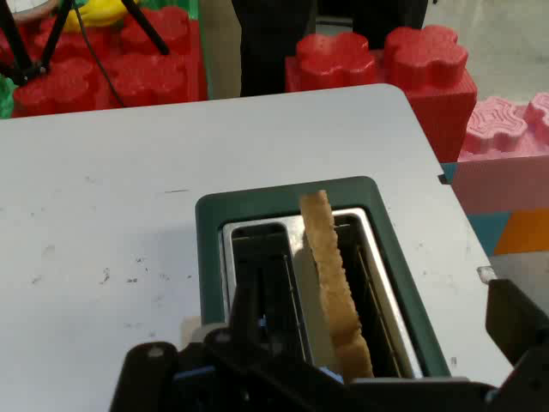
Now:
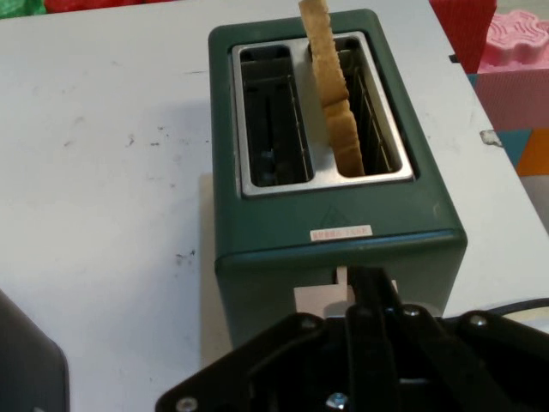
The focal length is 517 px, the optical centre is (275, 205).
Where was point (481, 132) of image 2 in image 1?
[478, 269]
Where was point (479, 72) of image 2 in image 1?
[459, 161]
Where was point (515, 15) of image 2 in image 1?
[492, 102]
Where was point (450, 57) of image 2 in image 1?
[440, 177]
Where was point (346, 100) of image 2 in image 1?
[357, 330]
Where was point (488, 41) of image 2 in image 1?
[467, 131]
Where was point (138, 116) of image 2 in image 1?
[114, 244]
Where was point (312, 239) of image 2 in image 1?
out of view
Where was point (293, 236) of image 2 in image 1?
out of view
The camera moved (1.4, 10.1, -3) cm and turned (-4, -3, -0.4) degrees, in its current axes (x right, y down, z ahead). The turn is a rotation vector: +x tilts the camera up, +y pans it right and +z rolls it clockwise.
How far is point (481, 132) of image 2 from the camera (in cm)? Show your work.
Match in image 1: (478, 269)
Lens distortion: small
Corrected for the turn = (478, 269) rotated by (4, 3, 0.4) degrees = (508, 235)
Parallax in y = 235 - 132 = 103 px
Pixels from centre = 235 - 205 = 30 px
Depth = (focal length * move down - pixels from centre * move ahead) / parallax = (517 * 10.1 - 30 * (-3)) / 103 = (5221.7 - (-90)) / 103 = 5311.7 / 103 = 51.6 cm
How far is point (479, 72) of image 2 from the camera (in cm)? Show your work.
Match in image 1: (459, 161)
Lens distortion: small
Corrected for the turn = (459, 161) rotated by (4, 3, 0.4) degrees = (492, 124)
Parallax in y = 124 - 72 = 52 px
Pixels from centre = 124 - 205 = -81 px
Depth = (focal length * move down - pixels from centre * move ahead) / parallax = (517 * 10.1 - (-81) * (-3)) / 52 = (5221.7 - 243) / 52 = 4978.7 / 52 = 95.7 cm
